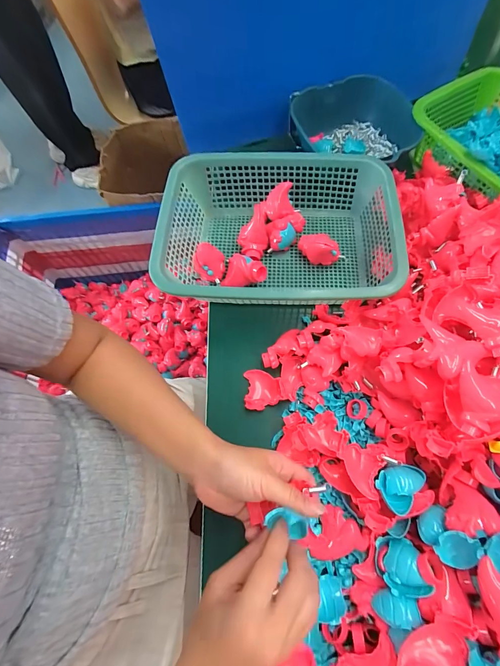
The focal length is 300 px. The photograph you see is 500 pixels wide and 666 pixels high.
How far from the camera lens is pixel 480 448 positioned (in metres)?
0.279

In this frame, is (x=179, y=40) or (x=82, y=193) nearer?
(x=179, y=40)

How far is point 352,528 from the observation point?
31.8cm

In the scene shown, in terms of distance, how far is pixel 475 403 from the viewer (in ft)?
0.861

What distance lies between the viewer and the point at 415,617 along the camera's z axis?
0.254 m

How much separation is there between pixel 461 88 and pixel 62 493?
887mm

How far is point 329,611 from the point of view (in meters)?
0.297

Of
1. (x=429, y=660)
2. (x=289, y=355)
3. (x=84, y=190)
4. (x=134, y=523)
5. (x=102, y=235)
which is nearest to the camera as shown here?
(x=429, y=660)

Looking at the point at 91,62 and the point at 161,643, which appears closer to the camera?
the point at 161,643

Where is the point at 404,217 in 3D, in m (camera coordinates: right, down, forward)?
(0.272, -0.198, 0.491)

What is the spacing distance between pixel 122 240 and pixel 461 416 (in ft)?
3.651

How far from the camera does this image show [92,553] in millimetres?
312

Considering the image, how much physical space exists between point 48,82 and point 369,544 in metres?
1.825

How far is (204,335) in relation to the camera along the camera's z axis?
950 millimetres

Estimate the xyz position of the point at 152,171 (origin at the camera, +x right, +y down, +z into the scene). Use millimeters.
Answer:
(-361, -631, 1256)

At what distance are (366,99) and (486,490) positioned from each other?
0.647 meters

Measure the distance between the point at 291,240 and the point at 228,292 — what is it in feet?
0.568

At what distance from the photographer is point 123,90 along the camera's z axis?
1.136 meters

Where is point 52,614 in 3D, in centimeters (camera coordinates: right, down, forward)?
(-17.1, 25.1, 28.3)

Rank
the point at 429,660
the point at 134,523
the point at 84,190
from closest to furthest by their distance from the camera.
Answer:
the point at 429,660
the point at 134,523
the point at 84,190

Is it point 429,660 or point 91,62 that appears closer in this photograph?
point 429,660

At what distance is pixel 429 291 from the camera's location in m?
0.337

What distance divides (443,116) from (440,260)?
0.374 meters
